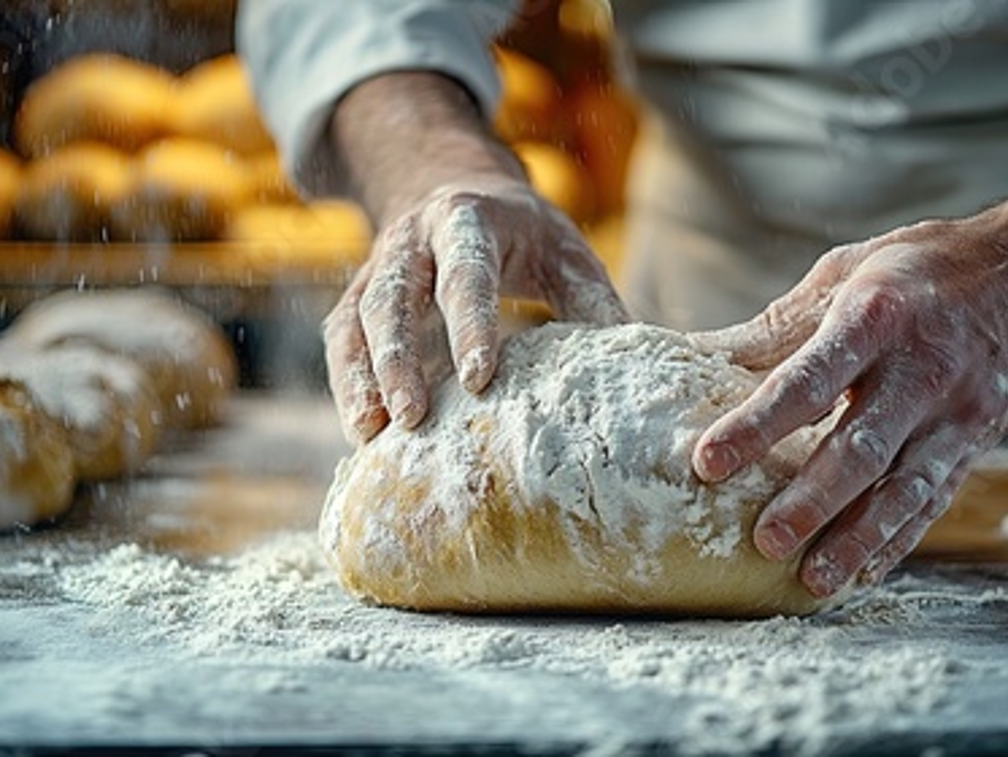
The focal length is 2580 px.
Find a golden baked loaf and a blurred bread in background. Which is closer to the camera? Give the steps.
Golden baked loaf: pixel (566, 487), depth ~ 108.7 cm
Blurred bread in background: pixel (95, 104), depth ~ 210.7 cm
Depths: 108.7 < 210.7
Closer: golden baked loaf
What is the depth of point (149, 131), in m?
2.136
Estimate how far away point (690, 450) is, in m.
1.081
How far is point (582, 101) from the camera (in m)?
2.234
